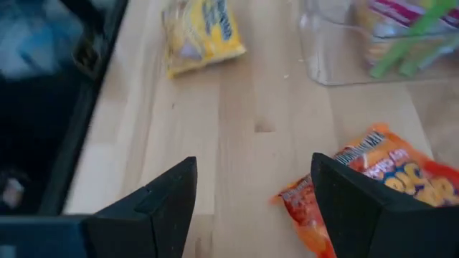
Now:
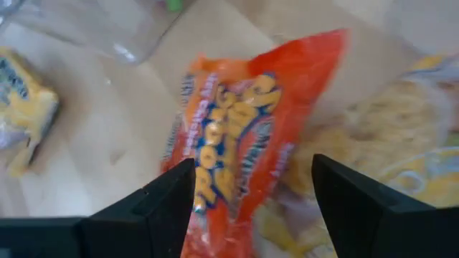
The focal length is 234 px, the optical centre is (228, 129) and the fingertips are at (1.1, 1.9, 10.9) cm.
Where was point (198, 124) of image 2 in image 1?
[380, 171]
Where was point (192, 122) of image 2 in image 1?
[374, 165]
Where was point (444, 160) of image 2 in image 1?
out of view
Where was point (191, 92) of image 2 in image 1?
[375, 144]
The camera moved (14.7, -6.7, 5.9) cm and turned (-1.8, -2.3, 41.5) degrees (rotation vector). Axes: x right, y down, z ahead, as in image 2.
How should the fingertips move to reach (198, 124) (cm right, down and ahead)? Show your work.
In image 1: (380, 171)
Lens distortion: small
Without the rotation = (380, 171) rotated by (1.8, 2.3, -41.5) degrees = (380, 47)
Shift in x = 380 − 198 = 182 px
Pixels from centre = 380 − 228 = 152 px
Depth = (focal length × move right − pixels from centre × move ahead) ÷ shift = (234 × 14.7 − 152 × 5.9) ÷ 182 = (3439.8 − 896.8) ÷ 182 = 2543 ÷ 182 = 14.0 cm
Right of the camera = (x − centre x) × depth ÷ focal length = (198 − 228) × 14.0 ÷ 234 = -1.8 cm
Down from the camera = (y − centre y) × depth ÷ focal length = (124 − 129) × 14.0 ÷ 234 = -0.3 cm
Offset = (right, down, depth) − fingertips = (-1.8, -0.3, 14.0) − (1.1, 1.9, 10.9) = (-2.9, -2.2, 3.1) cm
Is that point where the fingertips would close? no
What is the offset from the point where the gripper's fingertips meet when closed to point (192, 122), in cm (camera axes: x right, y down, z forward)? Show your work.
In image 1: (374, 165)
Lens distortion: small
Without the rotation = (374, 165) rotated by (1.8, 2.3, -41.5) degrees = (371, 47)
Shift in x = 371 − 192 = 179 px
Pixels from centre = 371 − 228 = 143 px
Depth = (focal length × move right − pixels from centre × move ahead) ÷ shift = (234 × 14.7 − 143 × 5.9) ÷ 179 = (3439.8 − 843.7) ÷ 179 = 2596.1 ÷ 179 = 14.5 cm
Right of the camera = (x − centre x) × depth ÷ focal length = (192 − 228) × 14.5 ÷ 234 = -2.2 cm
Down from the camera = (y − centre y) × depth ÷ focal length = (122 − 129) × 14.5 ÷ 234 = -0.4 cm
Offset = (right, down, depth) − fingertips = (-2.2, -0.4, 14.5) − (1.1, 1.9, 10.9) = (-3.3, -2.3, 3.6) cm
Is that point where the fingertips would close? no
